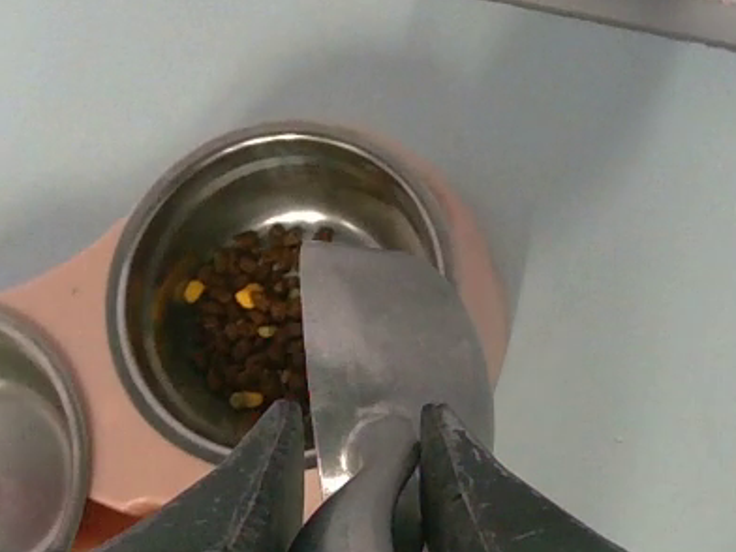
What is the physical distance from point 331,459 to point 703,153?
25.7 cm

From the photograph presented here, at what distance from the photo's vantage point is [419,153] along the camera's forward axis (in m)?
0.359

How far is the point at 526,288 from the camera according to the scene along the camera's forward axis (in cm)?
33.6

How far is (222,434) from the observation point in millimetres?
295

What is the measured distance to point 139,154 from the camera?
0.382 meters

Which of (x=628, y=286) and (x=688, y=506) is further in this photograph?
(x=628, y=286)

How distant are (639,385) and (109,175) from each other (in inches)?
9.99

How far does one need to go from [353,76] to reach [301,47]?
3.0 cm

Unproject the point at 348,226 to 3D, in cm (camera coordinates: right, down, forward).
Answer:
(-0.8, -2.0, 32.8)

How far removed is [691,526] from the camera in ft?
0.986

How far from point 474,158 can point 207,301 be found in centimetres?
13.0

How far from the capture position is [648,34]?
0.360 meters

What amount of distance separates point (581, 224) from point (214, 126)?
0.564 ft

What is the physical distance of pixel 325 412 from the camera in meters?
0.158

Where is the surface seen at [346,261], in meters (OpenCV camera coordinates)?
(-0.005, -0.003, 0.186)

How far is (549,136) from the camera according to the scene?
0.353m

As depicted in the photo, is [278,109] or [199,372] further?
[278,109]

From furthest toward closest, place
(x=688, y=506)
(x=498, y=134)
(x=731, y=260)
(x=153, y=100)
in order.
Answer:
(x=153, y=100), (x=498, y=134), (x=731, y=260), (x=688, y=506)

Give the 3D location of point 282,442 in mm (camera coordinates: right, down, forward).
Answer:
(-13, 25, 121)

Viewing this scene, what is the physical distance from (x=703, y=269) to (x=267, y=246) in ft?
0.583

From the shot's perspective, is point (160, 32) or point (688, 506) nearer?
point (688, 506)

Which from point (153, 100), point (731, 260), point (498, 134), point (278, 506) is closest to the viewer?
point (278, 506)

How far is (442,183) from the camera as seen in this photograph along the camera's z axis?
319 mm
